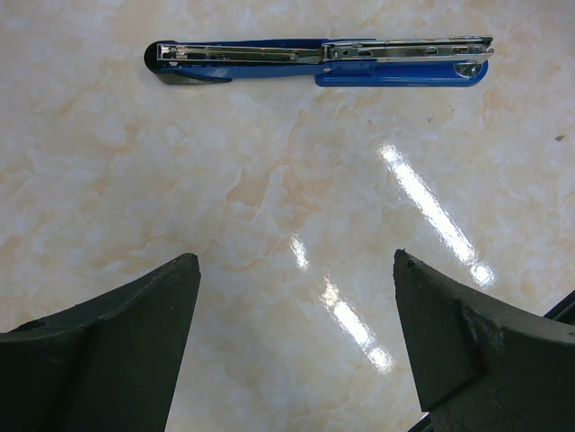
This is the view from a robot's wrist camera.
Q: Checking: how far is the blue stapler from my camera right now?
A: Around 29.3 cm
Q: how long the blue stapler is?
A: Around 28.0 cm
